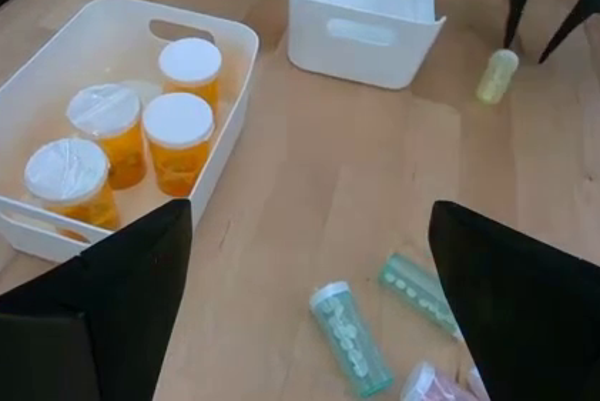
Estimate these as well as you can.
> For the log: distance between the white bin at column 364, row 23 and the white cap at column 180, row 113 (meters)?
Approximately 0.188 metres.
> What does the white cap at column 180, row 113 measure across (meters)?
About 0.044 metres across.
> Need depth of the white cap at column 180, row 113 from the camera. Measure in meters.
That's 0.300 metres.
